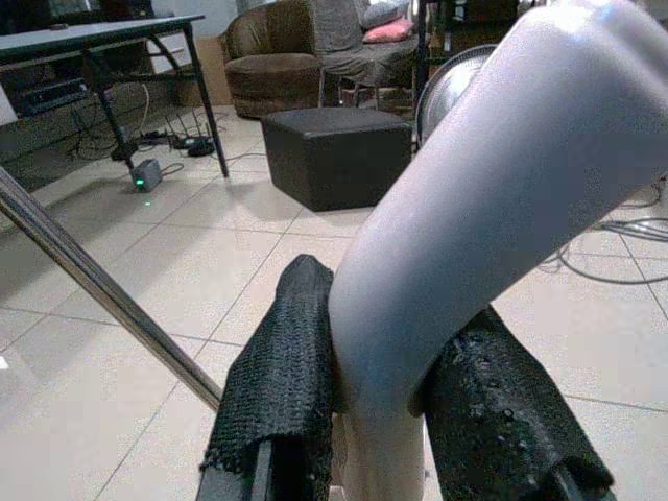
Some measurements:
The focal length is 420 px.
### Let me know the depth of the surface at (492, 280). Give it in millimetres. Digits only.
61

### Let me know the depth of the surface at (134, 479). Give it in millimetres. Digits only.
713

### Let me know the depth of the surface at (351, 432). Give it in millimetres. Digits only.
80

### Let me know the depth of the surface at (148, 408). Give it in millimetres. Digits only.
827

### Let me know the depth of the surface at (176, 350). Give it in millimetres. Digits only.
283

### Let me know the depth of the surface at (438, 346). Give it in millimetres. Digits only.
65

